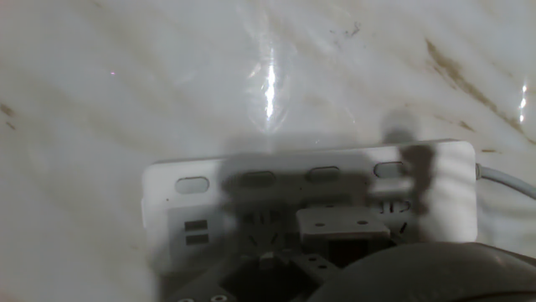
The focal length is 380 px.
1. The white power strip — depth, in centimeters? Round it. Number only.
23
